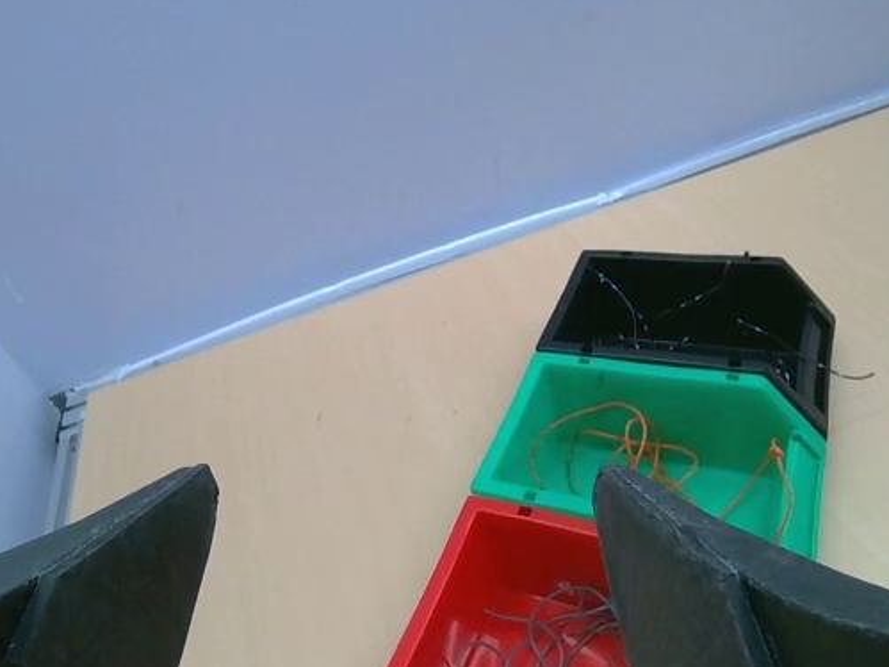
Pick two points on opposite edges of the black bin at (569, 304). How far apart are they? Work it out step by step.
True size ≈ 17.5 cm
Opposite edges: (570, 276), (829, 356)
Size in the image = sqrt((829 - 570)^2 + (356 - 276)^2) = 271 px
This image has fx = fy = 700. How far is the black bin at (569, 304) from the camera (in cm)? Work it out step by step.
Depth = focal length * true size / size in the image = 700 * 17.5 / 271 = 45.2 cm
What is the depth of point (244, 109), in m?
0.60
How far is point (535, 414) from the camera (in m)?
0.43
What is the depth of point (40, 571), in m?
0.09
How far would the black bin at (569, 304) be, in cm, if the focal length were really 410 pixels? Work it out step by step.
Depth = focal length * true size / size in the image = 410 * 17.5 / 271 = 26.5 cm
